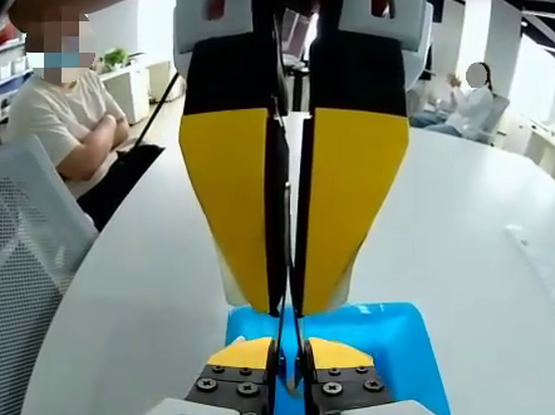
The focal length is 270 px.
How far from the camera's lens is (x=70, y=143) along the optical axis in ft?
1.739

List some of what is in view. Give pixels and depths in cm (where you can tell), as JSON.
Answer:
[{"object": "container", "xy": [391, 351], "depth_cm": 15.7}, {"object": "thin metal tweezers", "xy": [288, 222]}]

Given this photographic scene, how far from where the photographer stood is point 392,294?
0.219 meters

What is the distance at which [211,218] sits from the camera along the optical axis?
5.6cm

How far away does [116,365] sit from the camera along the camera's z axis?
149 millimetres

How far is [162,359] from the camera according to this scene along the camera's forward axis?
0.161 meters

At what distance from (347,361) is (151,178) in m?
0.377

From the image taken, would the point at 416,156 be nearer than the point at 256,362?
No

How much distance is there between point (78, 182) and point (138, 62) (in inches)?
146.61

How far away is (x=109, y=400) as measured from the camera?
12.4 centimetres

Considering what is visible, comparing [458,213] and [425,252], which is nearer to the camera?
[425,252]

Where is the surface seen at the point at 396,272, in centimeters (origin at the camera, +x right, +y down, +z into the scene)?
(11.8, 6.5, 24.0)

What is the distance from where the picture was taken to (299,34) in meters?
0.679

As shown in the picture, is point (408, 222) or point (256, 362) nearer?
point (256, 362)

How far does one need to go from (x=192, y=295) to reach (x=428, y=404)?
19.8 centimetres

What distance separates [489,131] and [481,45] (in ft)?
7.648

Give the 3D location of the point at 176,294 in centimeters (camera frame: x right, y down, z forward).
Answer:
(-9.0, 7.5, 21.2)

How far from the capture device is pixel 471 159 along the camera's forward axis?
523 millimetres
